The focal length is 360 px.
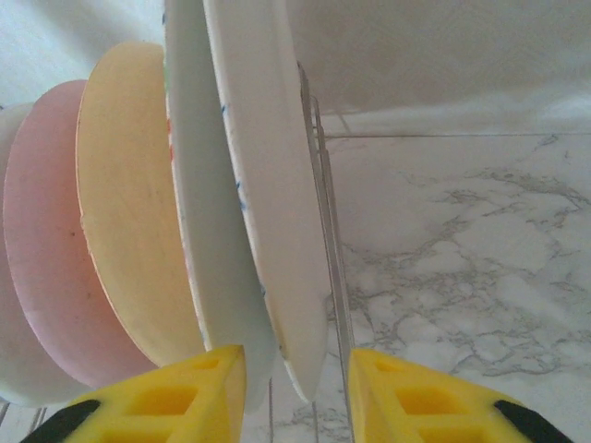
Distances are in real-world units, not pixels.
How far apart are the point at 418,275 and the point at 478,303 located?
0.043 meters

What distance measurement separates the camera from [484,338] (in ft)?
0.734

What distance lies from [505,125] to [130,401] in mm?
326

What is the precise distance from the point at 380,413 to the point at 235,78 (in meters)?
0.072

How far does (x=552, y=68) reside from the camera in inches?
9.62

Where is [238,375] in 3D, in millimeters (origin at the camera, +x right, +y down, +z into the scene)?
(-13, 35, 83)

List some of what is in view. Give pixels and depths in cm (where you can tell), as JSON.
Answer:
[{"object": "speckled plate", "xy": [268, 185], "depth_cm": 9.1}, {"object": "rack wire", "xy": [325, 231]}]

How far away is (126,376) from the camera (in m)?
0.197

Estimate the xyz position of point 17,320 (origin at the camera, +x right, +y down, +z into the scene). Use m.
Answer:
(-0.124, 0.043, 0.160)

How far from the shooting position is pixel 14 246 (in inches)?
5.91

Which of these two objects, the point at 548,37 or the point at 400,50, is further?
the point at 400,50

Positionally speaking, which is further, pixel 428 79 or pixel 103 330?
pixel 428 79

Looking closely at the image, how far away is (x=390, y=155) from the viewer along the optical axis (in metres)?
0.341

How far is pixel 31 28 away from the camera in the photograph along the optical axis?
1.434ft

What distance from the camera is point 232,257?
0.091 meters

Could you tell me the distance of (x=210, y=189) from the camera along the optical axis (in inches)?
3.33

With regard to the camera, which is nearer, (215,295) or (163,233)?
(215,295)

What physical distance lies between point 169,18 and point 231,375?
0.254 feet
